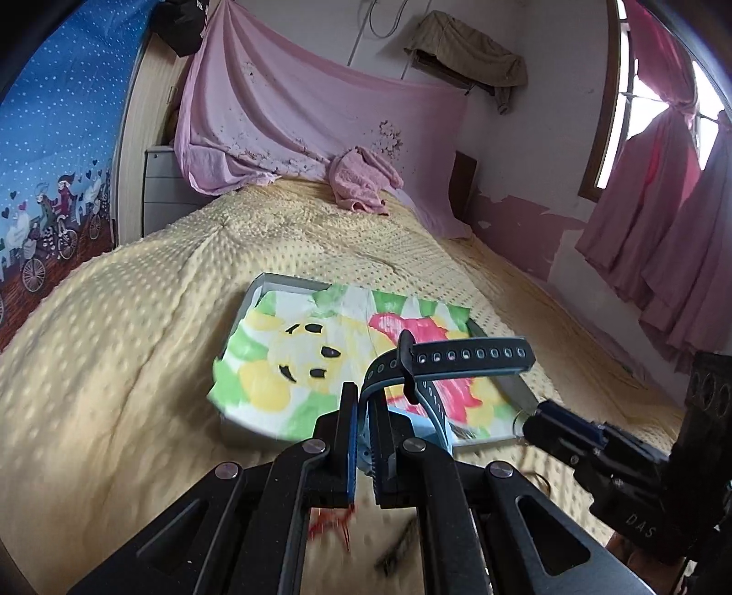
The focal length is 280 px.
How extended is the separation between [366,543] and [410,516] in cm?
4.2

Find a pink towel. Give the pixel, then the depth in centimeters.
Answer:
(361, 180), 112.7 centimeters

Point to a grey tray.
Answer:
(520,387)

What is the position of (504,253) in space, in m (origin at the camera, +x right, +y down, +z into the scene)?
(0.819, -0.376, 1.438)

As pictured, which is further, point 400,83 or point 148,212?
point 400,83

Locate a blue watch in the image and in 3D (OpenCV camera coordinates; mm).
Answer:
(453, 361), at (33, 16, 98)

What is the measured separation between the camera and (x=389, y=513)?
177 mm

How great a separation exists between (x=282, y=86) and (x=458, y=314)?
153.8 centimetres

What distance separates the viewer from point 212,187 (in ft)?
3.314

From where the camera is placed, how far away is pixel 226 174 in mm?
1012

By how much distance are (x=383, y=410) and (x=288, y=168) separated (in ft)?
4.214

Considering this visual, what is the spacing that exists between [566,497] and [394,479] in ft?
1.005

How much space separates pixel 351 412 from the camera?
99mm

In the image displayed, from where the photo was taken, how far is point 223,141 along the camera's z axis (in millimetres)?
980

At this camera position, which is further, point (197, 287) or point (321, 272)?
point (321, 272)

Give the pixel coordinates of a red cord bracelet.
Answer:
(329, 526)

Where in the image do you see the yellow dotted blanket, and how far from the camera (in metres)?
[137,343], 0.207 metres

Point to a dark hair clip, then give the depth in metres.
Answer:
(399,549), 0.154 metres

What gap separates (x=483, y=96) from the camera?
134.2cm

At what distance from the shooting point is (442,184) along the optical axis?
1604 millimetres

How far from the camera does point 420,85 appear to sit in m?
1.288

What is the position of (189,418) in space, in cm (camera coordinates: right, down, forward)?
(-13.7, 7.9, 18.3)
